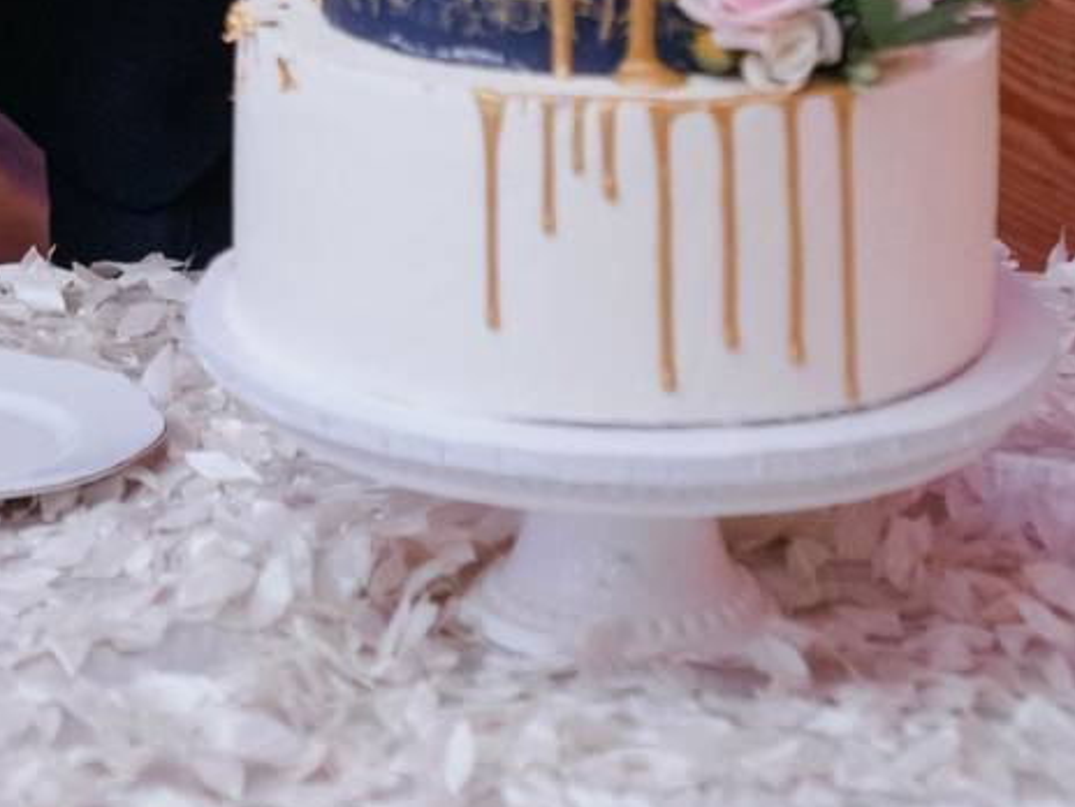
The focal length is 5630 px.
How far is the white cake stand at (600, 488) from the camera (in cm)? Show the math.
Edges: (188, 341), (1059, 352)
Physical span ≈ 32.2 cm
Span in pixels = √((1059 − 188)² + (352 − 341)²) = 871 px
Depth = focal length × physical span / span in pixels = 5630 × 32.2 / 871 = 208.1 cm
